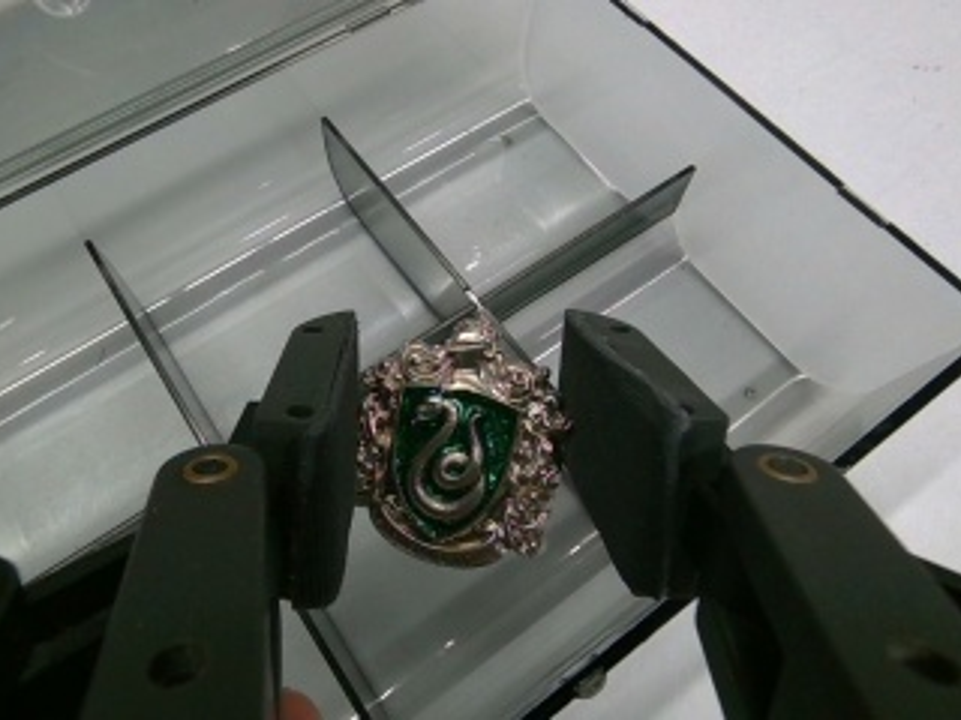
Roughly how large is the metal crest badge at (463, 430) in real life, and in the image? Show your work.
Physical size ≈ 3.7 cm
Endpoints: (455, 565), (471, 320)
Size in the image = √((471 - 455)² + (565 - 320)²) = 246 px
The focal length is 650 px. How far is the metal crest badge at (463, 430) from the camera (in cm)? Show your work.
Depth = focal length · physical size / size in the image = 650 · 3.7 / 246 = 9.8 cm
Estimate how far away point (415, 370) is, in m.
0.10
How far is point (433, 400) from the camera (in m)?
0.09
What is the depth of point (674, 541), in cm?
7.8
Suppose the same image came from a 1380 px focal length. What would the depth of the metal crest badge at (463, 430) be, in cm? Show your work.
Depth = focal length · physical size / size in the image = 1380 · 3.7 / 246 = 20.8 cm
